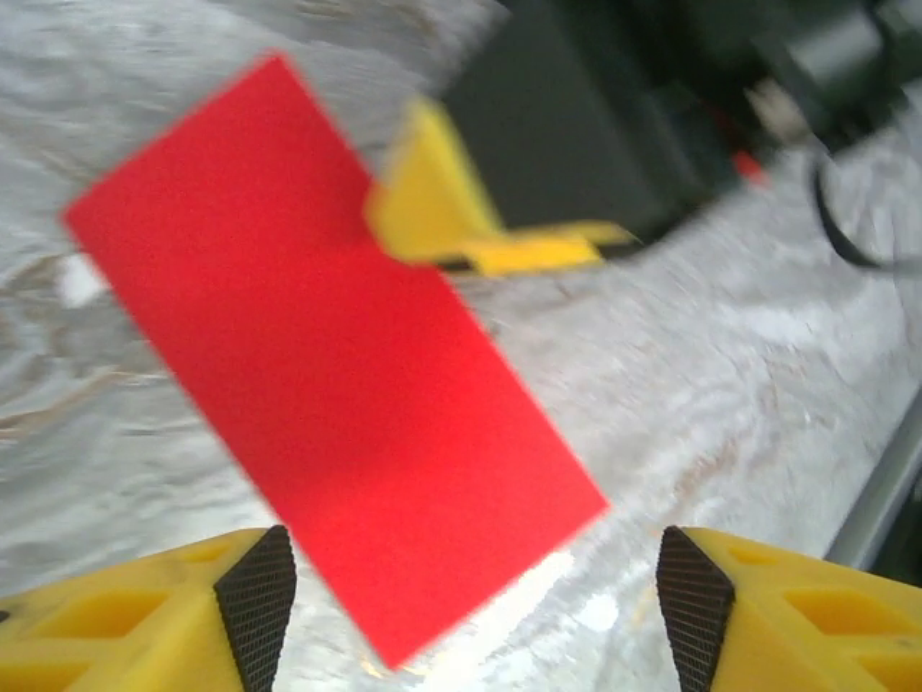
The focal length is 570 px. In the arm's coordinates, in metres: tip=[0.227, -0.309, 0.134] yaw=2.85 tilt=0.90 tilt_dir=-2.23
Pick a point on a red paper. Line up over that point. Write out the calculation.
Red paper: at (334, 361)
Going straight down, the gripper lands at: (338, 561)
Offset right in the image: about -0.011 m
Offset up in the image: about 0.062 m
Image right, in the arm's axes = (cos(yaw), sin(yaw)) = (cos(2.85), sin(2.85)) = (-0.958, 0.287)
Image up, in the arm's axes = (-sin(yaw), cos(yaw)) = (-0.287, -0.958)
Move = offset right * image right + offset up * image up = -0.011 * (-0.958, 0.287) + 0.062 * (-0.287, -0.958) = (-0.007, -0.063) m
Target = tip + move = (0.227, -0.309) + (-0.007, -0.063) = (0.220, -0.372) m
Distance to move = sqrt((-0.007)^2 + (-0.063)^2) = 0.063 m
Already lined up (within 0.02 m)? 0.063 >= 0.02, so no
